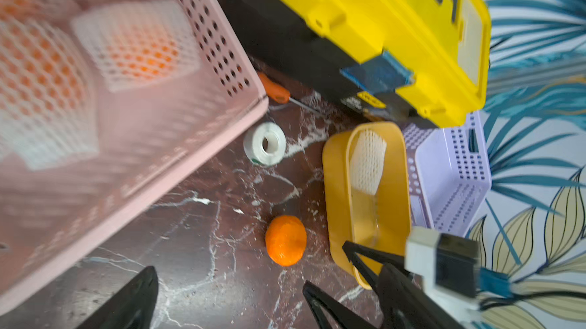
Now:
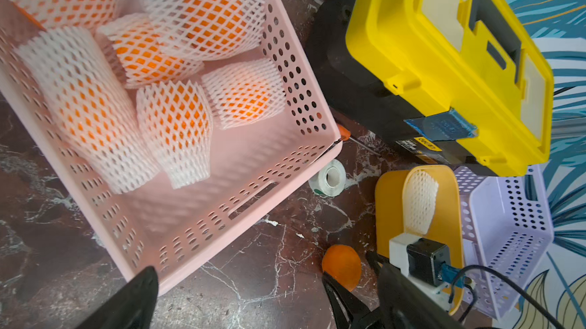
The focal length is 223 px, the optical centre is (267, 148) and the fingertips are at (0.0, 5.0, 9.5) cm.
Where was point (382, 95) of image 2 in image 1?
[310, 40]
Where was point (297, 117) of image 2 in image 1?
[220, 75]
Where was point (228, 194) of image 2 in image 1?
[135, 172]
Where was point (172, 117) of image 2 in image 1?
[1, 70]
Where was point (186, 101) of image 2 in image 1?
[26, 47]
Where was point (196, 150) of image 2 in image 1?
[56, 116]
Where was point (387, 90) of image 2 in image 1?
[311, 30]
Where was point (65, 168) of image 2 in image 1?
out of view
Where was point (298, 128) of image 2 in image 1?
[224, 89]
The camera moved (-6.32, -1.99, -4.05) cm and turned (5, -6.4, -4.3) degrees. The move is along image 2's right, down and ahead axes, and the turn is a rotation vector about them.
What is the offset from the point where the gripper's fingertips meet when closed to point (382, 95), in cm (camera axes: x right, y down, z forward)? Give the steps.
Same point in image 1: (310, 40)
Lens distortion: small
Corrected for the turn = (310, 40) rotated by (-5, 6.4, 4.3) degrees = (342, 65)
Disparity in x = 342 - 382 = -40 px
Pixels from centre = 342 - 267 = 75 px
Depth = (focal length × move right - pixels from centre × move ahead) / disparity = (223 × (-6.32) - 75 × (-4.05)) / (-40) = (-1409.36 - (-303.75)) / (-40) = -1105.61 / (-40) = 27.6 cm
Right of the camera ≈ 14.3 cm
Down from the camera ≈ -6.2 cm
Offset = (right, down, depth) - fingertips = (14.3, -6.2, 27.6) - (0.0, 5.0, 9.5) = (14.3, -11.2, 18.1) cm
Is that point where the fingertips would close? no
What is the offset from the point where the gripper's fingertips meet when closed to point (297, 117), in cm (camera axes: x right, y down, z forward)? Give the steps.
Same point in image 1: (220, 75)
Lens distortion: small
Corrected for the turn = (220, 75) rotated by (-5, 6.4, 4.3) degrees = (251, 95)
Disparity in x = 251 - 297 = -46 px
Pixels from centre = 251 - 267 = -16 px
Depth = (focal length × move right - pixels from centre × move ahead) / disparity = (223 × (-6.32) - (-16) × (-4.05)) / (-46) = (-1409.36 - 64.8) / (-46) = -1474.16 / (-46) = 32.0 cm
Right of the camera ≈ 4.3 cm
Down from the camera ≈ -4.1 cm
Offset = (right, down, depth) - fingertips = (4.3, -4.1, 32.0) - (0.0, 5.0, 9.5) = (4.3, -9.1, 22.5) cm
Is that point where the fingertips would close? no
